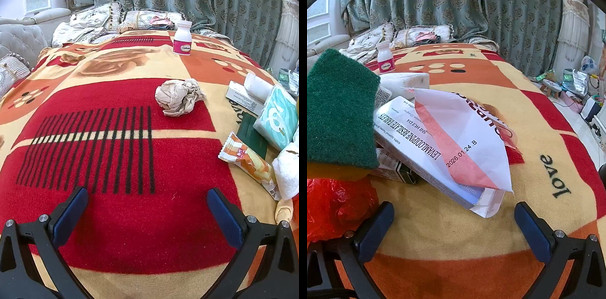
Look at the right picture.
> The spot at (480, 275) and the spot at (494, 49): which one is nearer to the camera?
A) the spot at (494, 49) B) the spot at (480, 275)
B)
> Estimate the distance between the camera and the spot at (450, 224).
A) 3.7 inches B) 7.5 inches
A)
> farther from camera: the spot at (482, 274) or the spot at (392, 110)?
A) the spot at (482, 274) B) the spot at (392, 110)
B)
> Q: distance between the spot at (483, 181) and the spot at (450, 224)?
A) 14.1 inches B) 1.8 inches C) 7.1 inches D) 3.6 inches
B)
